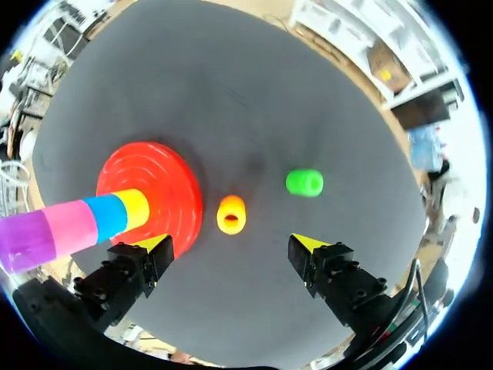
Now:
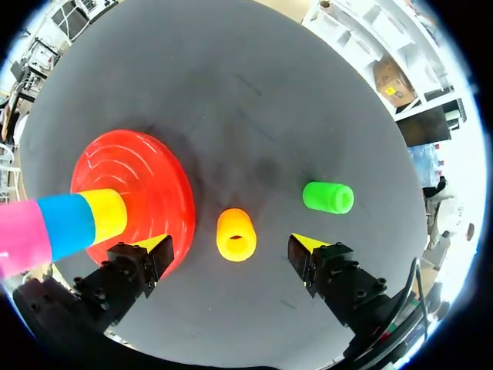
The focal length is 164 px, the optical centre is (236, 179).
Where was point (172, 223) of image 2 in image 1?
[184, 210]
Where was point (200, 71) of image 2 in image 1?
[195, 85]
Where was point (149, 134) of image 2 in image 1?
[159, 143]
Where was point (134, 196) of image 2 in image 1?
[153, 192]
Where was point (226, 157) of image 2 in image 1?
[223, 155]
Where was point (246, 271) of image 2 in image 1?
[246, 247]
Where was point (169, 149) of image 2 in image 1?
[177, 153]
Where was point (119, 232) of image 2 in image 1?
[142, 222]
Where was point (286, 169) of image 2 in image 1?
[271, 160]
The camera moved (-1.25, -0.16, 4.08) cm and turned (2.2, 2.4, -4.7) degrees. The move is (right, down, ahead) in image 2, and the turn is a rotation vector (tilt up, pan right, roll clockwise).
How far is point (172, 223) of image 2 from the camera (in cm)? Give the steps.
Same point in image 1: (184, 210)
Lens distortion: too large to triangulate
Estimated depth ≈ 12.9 cm
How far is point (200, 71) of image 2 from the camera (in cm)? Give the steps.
Same point in image 1: (195, 85)
Lens distortion: too large to triangulate
Estimated depth ≈ 15.1 cm
